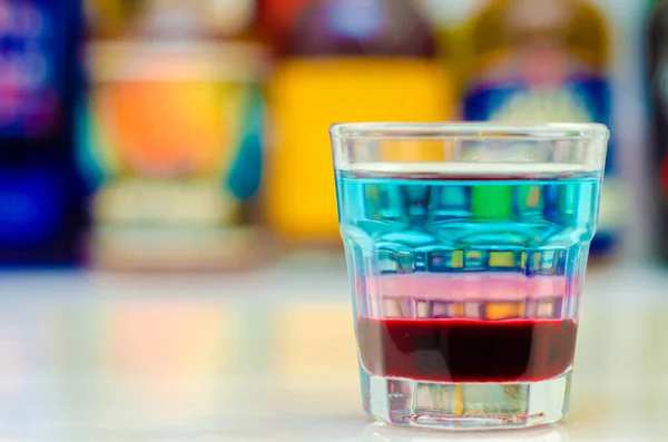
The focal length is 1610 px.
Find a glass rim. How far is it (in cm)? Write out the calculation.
Position in the image: (470, 130)
Edges: (330, 130), (608, 130)
Size in pixels = 608 - 330 = 278 px
Actual size ≈ 5.6 cm
Depth = focal length * actual size / size in pixels = 1610 * 5.6 / 278 = 32.4 cm
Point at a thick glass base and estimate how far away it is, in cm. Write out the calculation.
Position in the image: (465, 402)
Edges: (365, 402), (568, 402)
Size in pixels = 568 - 365 = 203 px
Actual size ≈ 4.1 cm
Depth = focal length * actual size / size in pixels = 1610 * 4.1 / 203 = 32.5 cm
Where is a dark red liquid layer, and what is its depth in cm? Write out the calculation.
Position in the image: (467, 349)
Edges: (360, 346), (573, 349)
Size in pixels = sqrt((573 - 360)^2 + (349 - 346)^2) = 213 px
Actual size ≈ 4.3 cm
Depth = focal length * actual size / size in pixels = 1610 * 4.3 / 213 = 32.5 cm
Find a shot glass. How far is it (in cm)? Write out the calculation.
Position in the image: (467, 265)
Edges: (462, 428), (471, 125)
Size in pixels = sqrt((471 - 462)^2 + (428 - 125)^2) = 303 px
Actual size ≈ 6.1 cm
Depth = focal length * actual size / size in pixels = 1610 * 6.1 / 303 = 32.4 cm
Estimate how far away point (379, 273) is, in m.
0.335
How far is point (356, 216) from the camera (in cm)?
33.7
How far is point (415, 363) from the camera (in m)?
0.325
